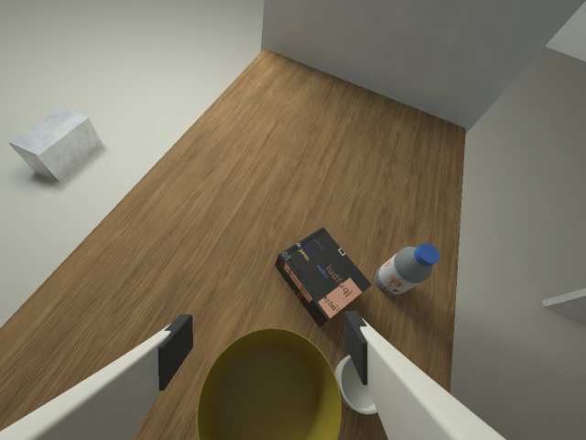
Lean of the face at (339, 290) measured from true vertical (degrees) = 90
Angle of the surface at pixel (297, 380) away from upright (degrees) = 90
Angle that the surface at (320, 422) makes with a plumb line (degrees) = 12
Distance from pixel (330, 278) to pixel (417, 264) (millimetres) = 123
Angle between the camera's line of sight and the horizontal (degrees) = 58
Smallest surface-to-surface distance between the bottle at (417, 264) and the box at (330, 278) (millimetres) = 35
